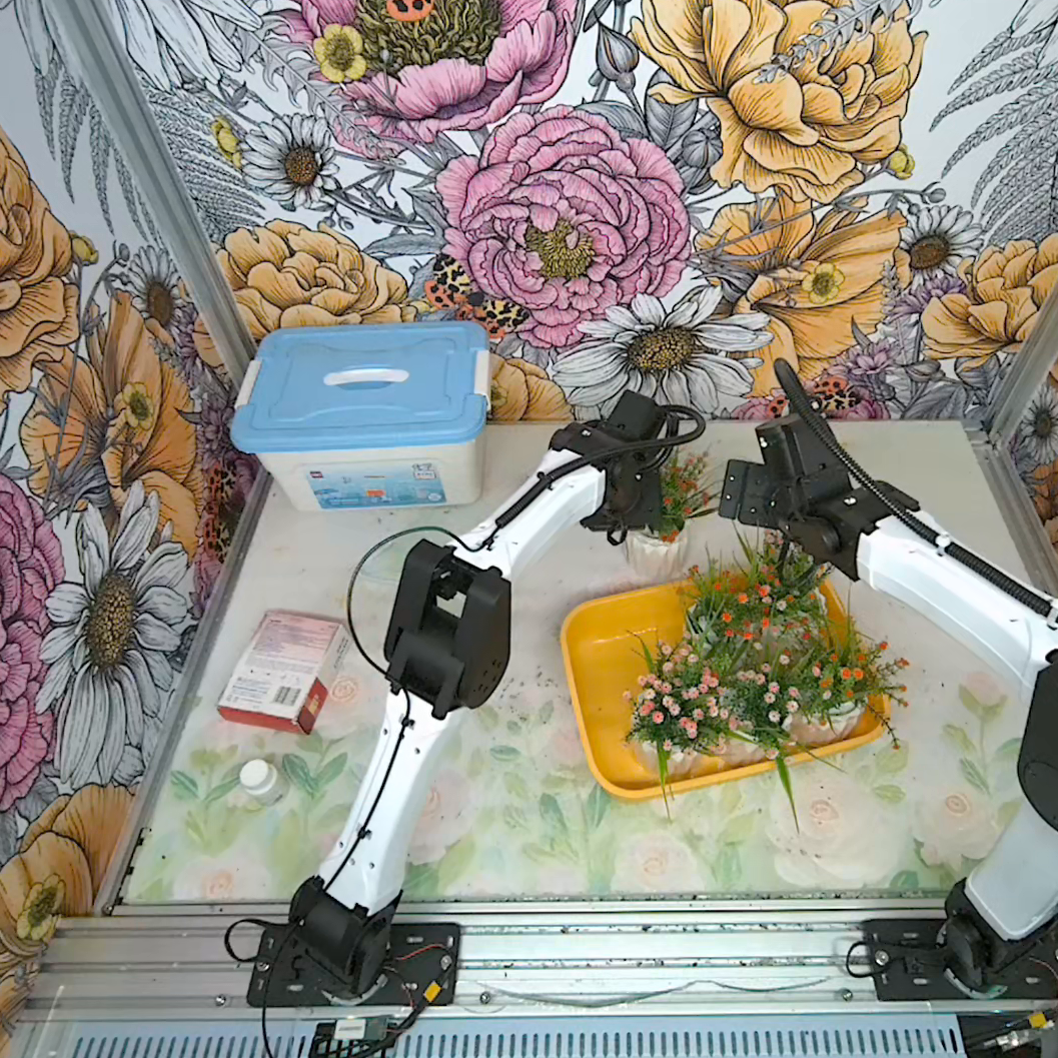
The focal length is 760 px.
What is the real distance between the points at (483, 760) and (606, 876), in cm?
19.2
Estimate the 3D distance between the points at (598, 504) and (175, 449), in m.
0.601
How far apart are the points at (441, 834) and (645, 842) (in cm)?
22.5
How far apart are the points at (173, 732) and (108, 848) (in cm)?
14.6
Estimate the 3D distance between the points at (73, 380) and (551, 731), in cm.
65.1
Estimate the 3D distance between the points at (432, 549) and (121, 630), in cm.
50.2
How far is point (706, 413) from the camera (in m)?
1.278
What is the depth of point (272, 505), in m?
1.140
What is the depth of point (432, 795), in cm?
86.6
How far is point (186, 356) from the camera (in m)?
1.024
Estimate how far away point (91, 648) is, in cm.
83.0
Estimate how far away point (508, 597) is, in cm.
62.3
